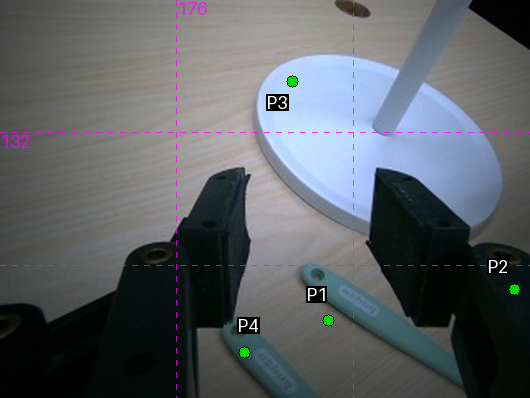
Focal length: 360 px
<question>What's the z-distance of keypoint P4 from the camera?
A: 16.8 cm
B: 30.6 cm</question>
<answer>A</answer>
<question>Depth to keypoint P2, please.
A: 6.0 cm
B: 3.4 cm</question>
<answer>A</answer>
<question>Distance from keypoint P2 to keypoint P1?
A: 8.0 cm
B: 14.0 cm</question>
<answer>B</answer>
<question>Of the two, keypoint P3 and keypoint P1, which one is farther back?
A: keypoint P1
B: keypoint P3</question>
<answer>B</answer>
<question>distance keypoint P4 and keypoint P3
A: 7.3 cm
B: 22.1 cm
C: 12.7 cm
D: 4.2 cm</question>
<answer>B</answer>
